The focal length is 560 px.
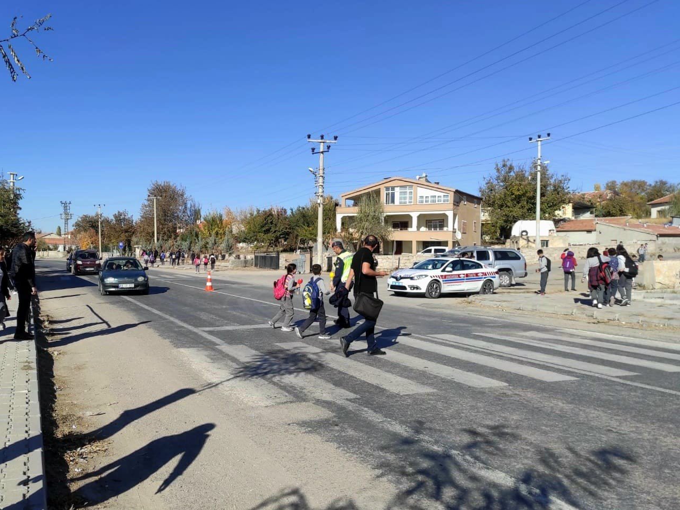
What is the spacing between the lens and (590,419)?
5.52 meters

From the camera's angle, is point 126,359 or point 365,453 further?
point 126,359

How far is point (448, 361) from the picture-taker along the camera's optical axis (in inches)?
330

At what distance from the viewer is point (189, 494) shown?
392cm

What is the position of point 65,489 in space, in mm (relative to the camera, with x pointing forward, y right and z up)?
(3966, -1939, -1662)

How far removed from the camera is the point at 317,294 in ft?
34.7

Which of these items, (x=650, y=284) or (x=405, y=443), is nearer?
(x=405, y=443)

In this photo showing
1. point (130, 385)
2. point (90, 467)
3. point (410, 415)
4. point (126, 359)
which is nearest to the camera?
point (90, 467)

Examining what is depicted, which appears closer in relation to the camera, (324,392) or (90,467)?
(90,467)

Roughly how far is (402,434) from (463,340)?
5.64 m

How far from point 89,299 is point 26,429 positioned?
1576 cm

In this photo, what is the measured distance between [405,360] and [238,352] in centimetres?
269

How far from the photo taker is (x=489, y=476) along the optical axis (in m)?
4.16

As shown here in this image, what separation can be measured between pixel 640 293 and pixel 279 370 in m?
14.3

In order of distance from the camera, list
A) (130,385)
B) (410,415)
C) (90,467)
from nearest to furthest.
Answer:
(90,467), (410,415), (130,385)

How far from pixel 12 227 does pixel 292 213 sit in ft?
145

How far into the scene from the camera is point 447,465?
434cm

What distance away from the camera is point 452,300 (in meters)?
19.5

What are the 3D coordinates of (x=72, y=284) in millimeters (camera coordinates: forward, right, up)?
(28166, -13421, -1462)

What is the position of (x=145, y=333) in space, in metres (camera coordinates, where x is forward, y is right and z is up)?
(11.28, -3.90, -1.57)

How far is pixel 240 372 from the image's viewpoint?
7589 mm

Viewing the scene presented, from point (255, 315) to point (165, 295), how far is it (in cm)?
765

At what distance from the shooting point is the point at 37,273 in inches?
1637
